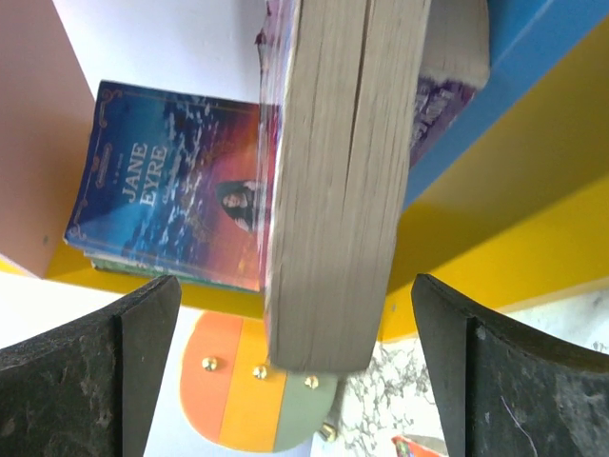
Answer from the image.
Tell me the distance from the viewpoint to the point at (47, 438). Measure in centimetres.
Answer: Around 7.5 cm
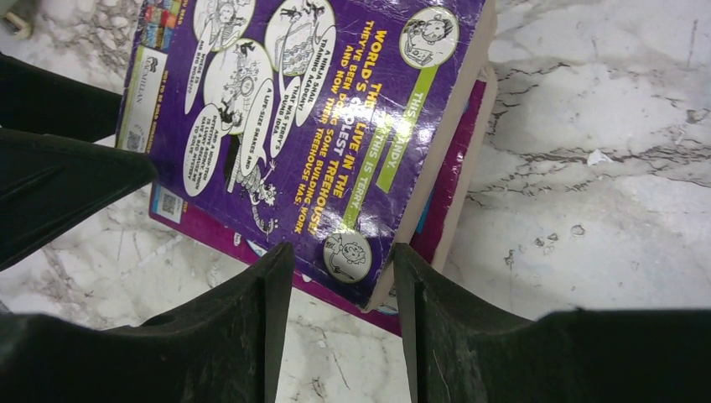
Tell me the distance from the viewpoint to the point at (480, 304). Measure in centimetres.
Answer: Around 8.4 cm
